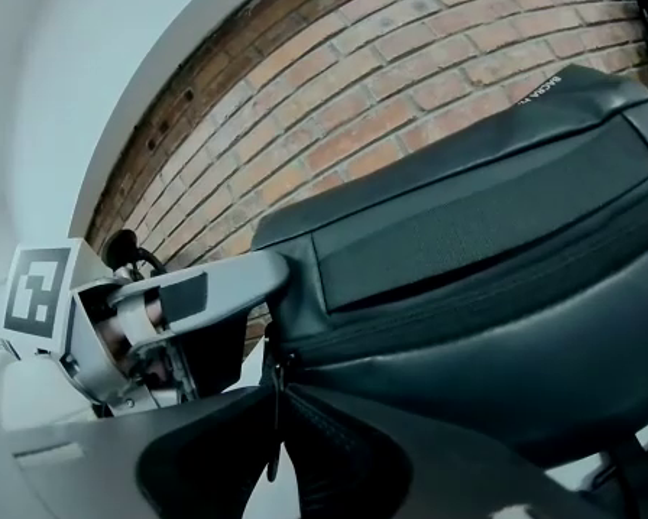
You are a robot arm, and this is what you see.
1. Camera-wise, the surface at (330, 279) or the surface at (425, 255), which is closer?
Going with the surface at (425, 255).
2. Which is closer to the camera if you compare the surface at (376, 136) and the surface at (313, 262)?
The surface at (313, 262), I think.
3. Give me the direct distance from the surface at (398, 299) to the surface at (313, 262). Report lengths in cm.
The distance is about 5 cm.
4. Tell me the distance from the viewpoint to the surface at (152, 156). Report lengths in cm.
49 cm, roughly.
5. For this image, is the surface at (129, 343) less than 4 cm away from the camera?
no
